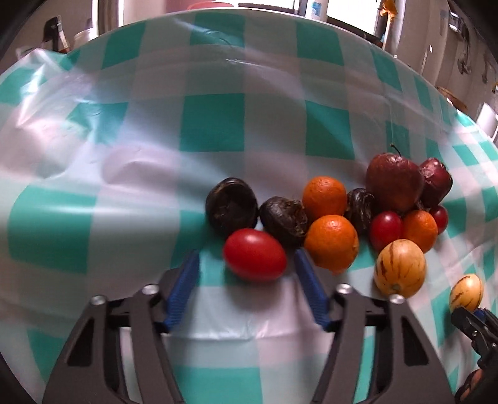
Query: Splitting the image with a vertical line between the red tomato at (253,254) and the orange at (331,241), is the orange at (331,241) in the left or right part?
Result: right
Query: Which side should I shove the orange at (331,241) from, left or right, so it slides out of the frame across the closer side edge?
Result: left
